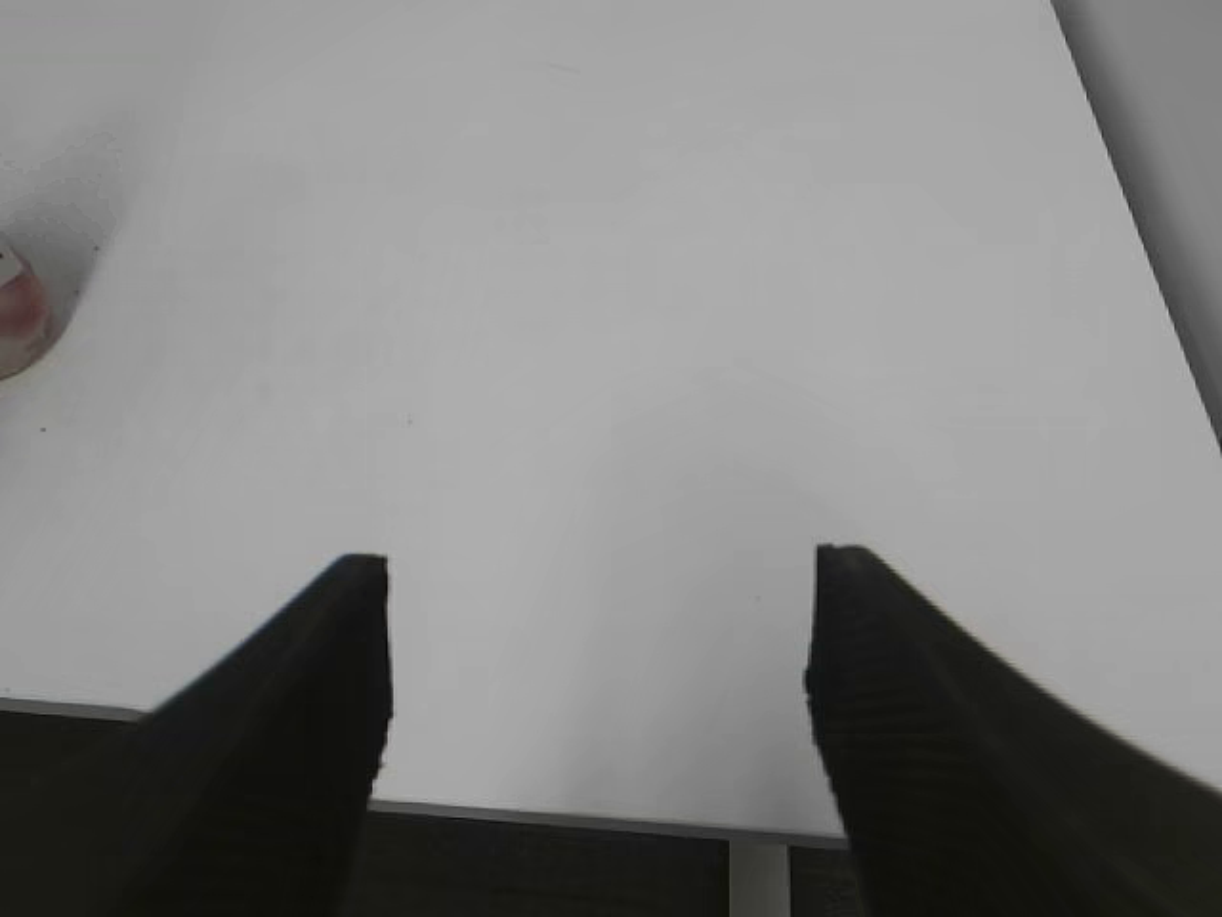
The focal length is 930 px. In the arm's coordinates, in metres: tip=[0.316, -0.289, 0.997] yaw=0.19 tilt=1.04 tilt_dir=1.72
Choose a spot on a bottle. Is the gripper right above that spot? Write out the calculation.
Bottle: pixel (23, 295)
Spot straight below the gripper: (555, 911)
Offset right in the image ~ -0.232 m
Offset up in the image ~ 0.236 m
Image right, in the arm's axes = (cos(yaw), sin(yaw)) = (cos(0.19), sin(0.19)) = (0.982, 0.189)
Image up, in the arm's axes = (-sin(yaw), cos(yaw)) = (-0.189, 0.982)
Move = offset right * image right + offset up * image up = -0.232 * (0.982, 0.189) + 0.236 * (-0.189, 0.982) = (-0.272, 0.188) m
Target = tip + move = (0.316, -0.289) + (-0.272, 0.188) = (0.044, -0.101) m
Length of the move = sqrt((-0.272)**2 + 0.188**2) = 0.331 m
Lined up (within 0.02 m)? 0.331 >= 0.02, so no
